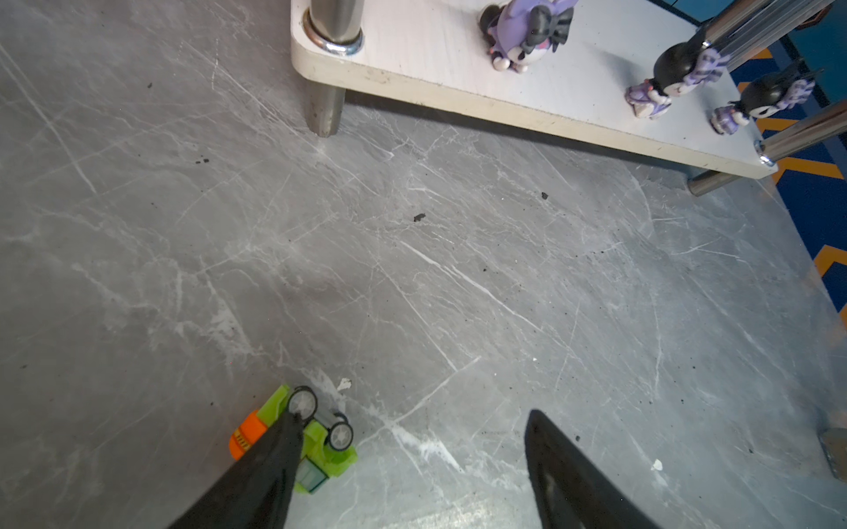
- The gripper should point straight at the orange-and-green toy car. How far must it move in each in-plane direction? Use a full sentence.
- In the wrist camera view, aligning the jaws with the orange-and-green toy car takes a move of 3.6 centimetres to the left and 4.3 centimetres down.
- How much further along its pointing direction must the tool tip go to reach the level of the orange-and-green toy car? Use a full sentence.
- Depth-wise, along the approach, the orange-and-green toy car lies in front of the fingers by 1.9 centimetres.
